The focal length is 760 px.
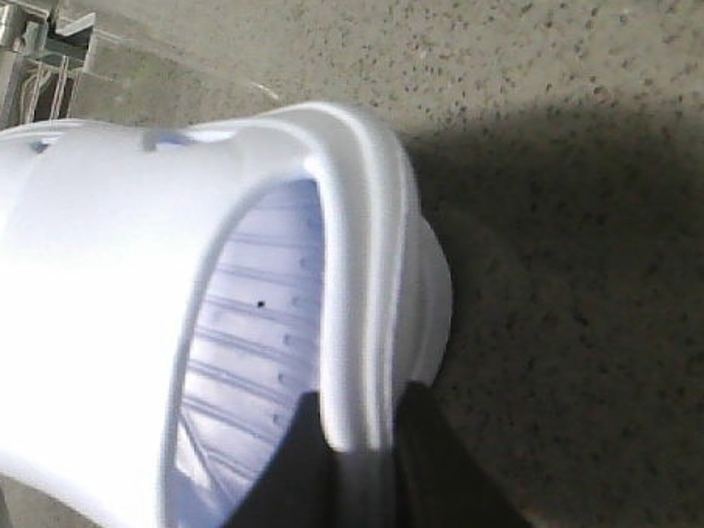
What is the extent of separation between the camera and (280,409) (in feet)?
0.50

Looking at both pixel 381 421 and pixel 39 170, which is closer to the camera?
pixel 381 421

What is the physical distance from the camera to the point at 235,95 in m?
0.42

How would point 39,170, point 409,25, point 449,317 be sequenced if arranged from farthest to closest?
point 409,25, point 449,317, point 39,170

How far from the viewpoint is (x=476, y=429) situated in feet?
0.70

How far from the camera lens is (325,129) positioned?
0.406 ft

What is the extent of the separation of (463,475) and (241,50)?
14.75 inches

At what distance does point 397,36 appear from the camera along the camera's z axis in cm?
29.0

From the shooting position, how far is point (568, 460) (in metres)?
0.18

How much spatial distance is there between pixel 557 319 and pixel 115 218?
11.2 cm

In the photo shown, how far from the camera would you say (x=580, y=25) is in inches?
8.33

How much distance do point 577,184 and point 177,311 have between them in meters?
0.12

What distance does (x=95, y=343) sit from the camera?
0.14m

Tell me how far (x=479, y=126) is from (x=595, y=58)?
0.147 ft

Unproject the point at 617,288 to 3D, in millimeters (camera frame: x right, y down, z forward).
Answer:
(64, 6, 184)

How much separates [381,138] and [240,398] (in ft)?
0.22

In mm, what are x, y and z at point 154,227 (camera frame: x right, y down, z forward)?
(-37, -7, 144)

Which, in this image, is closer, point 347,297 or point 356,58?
point 347,297

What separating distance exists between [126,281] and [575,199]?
0.12 m

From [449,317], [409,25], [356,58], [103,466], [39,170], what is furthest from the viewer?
[356,58]

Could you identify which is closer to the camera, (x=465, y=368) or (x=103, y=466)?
(x=103, y=466)

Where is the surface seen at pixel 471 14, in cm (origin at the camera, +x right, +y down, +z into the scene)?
(4.0, -8.4, 25.5)

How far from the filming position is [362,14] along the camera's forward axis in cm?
31.7
